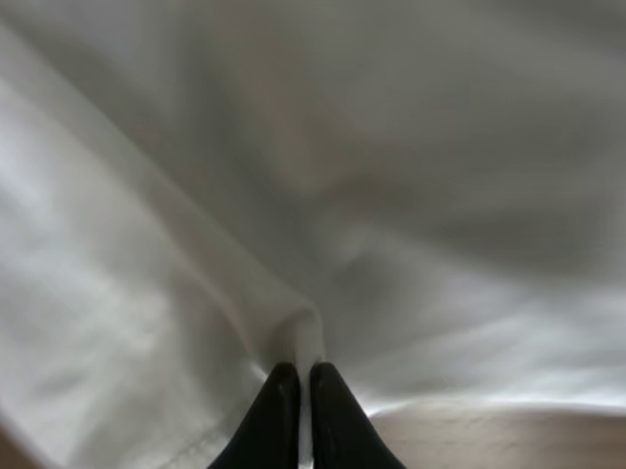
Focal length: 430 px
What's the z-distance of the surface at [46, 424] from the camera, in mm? 134 mm or so.
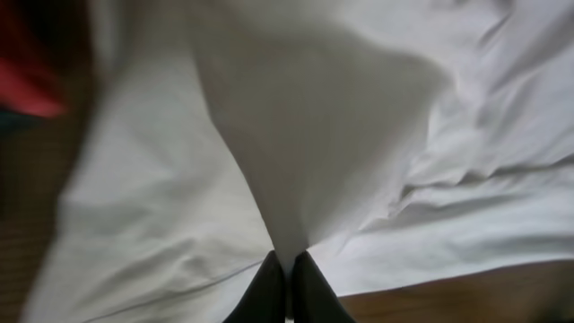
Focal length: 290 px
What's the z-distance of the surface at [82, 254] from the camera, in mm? 163 mm or so.
